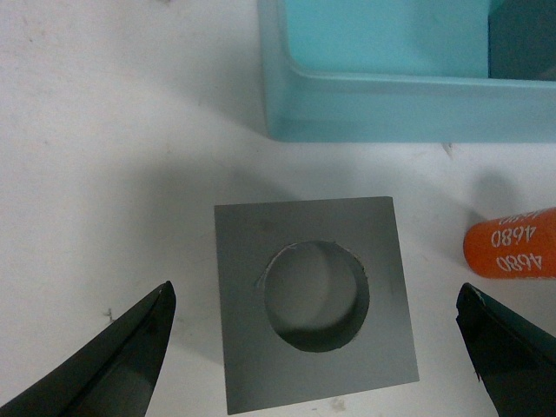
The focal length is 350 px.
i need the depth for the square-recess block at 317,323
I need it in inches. Approx. 6.6 inches
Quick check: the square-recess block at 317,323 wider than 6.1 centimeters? Yes
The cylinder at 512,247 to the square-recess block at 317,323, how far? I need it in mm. Approx. 148 millimeters
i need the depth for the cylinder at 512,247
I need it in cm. Approx. 22.2 centimeters
